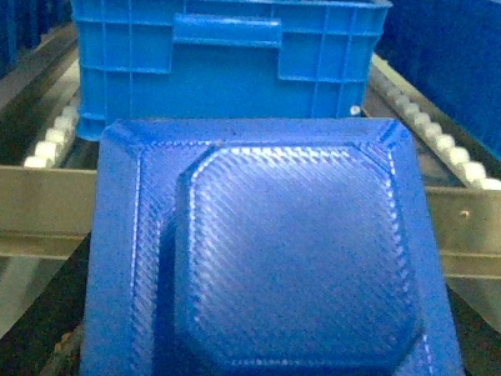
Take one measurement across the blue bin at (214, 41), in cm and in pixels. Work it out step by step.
Real span ≈ 29.3 cm
Edge pixels: (80, 50), (380, 31)
Span in the image = √((380 - 80)² + (50 - 31)²) = 301 px
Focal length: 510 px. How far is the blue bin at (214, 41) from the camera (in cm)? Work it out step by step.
Depth = focal length · real span / span in the image = 510 · 29.3 / 301 = 49.6 cm
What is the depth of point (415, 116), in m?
0.67
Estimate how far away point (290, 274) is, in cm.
6.1
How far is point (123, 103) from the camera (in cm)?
51.5
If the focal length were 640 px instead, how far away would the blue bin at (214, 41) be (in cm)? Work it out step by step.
Depth = focal length · real span / span in the image = 640 · 29.3 / 301 = 62.3 cm
